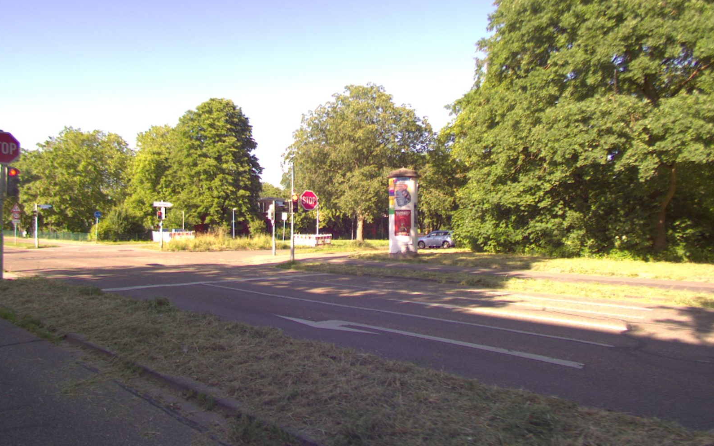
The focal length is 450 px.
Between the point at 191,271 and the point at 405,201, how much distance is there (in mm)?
10237

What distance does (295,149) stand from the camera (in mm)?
29341

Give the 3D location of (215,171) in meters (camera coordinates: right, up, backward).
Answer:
(-16.95, 5.94, -52.31)

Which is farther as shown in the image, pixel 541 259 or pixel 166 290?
pixel 541 259

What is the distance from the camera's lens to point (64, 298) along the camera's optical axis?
812cm

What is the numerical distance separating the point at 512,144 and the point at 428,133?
360 inches

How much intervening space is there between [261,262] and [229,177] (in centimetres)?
3316

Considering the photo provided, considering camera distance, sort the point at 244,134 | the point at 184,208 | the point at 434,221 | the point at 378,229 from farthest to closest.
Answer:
the point at 378,229 > the point at 244,134 > the point at 184,208 > the point at 434,221

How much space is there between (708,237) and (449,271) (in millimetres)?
12575

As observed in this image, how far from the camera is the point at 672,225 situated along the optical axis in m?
20.2

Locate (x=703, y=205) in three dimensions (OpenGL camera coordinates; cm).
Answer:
(1492, 73, -2068)

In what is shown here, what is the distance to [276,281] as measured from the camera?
44.7 ft

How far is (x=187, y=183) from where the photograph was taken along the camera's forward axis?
5316 cm

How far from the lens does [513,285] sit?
522 inches

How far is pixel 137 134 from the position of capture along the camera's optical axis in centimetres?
7373

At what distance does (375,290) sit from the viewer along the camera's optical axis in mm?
11711

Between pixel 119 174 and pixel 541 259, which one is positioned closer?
pixel 541 259

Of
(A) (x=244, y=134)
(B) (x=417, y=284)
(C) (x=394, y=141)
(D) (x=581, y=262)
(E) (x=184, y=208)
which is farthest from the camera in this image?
(A) (x=244, y=134)

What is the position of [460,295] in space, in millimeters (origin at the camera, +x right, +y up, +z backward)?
(2475, -1687, -11059)

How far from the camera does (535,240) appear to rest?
2326 cm

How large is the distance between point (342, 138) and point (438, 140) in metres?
7.21

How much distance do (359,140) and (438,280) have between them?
1860 centimetres

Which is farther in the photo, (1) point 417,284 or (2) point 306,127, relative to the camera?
(2) point 306,127
